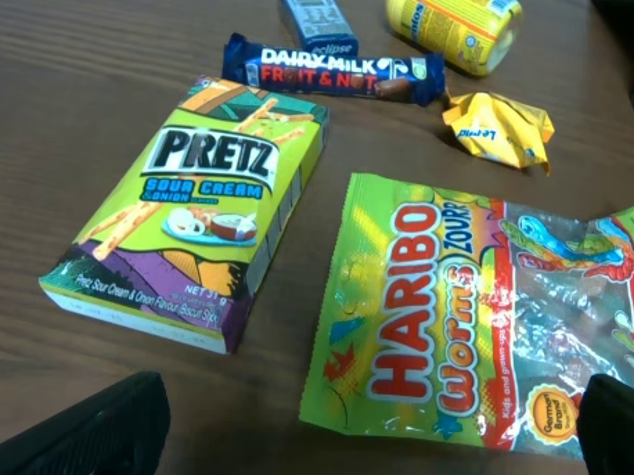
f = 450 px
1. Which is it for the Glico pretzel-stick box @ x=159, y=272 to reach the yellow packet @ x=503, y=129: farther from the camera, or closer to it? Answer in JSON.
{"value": "farther"}
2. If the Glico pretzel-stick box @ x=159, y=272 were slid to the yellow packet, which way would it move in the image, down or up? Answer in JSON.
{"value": "up"}
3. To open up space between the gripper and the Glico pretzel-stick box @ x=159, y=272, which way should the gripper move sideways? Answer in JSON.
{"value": "right"}
